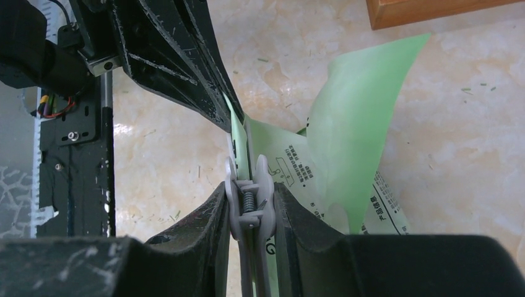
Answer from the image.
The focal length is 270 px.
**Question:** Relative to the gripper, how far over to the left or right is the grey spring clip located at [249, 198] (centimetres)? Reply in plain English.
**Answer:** From here, 0.3 cm left.

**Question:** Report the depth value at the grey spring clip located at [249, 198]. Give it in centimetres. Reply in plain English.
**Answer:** 13.8 cm or so.

